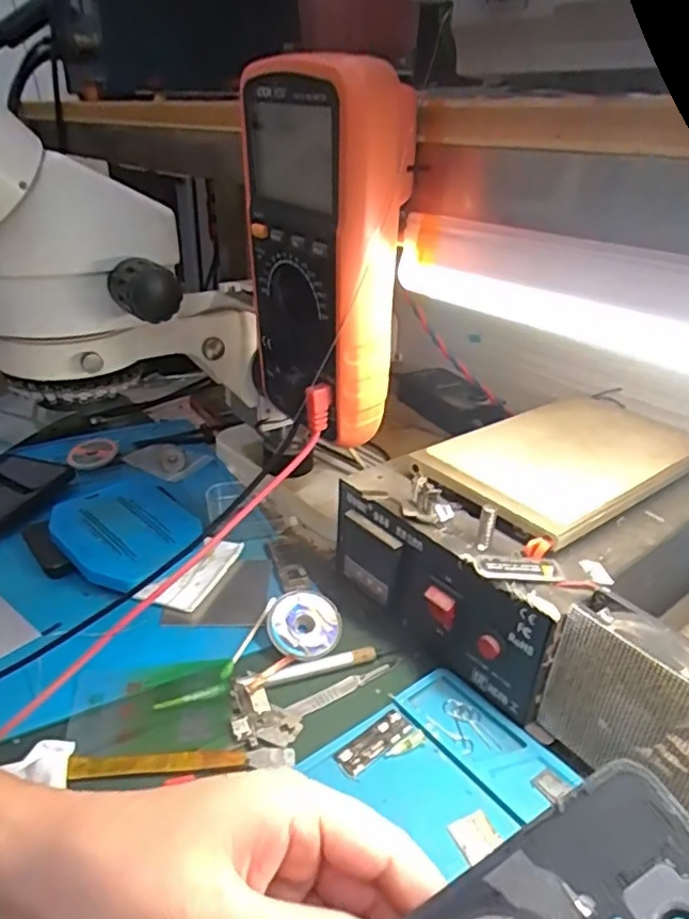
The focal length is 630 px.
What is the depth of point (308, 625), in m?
0.393
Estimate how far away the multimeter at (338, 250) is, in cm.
31.8
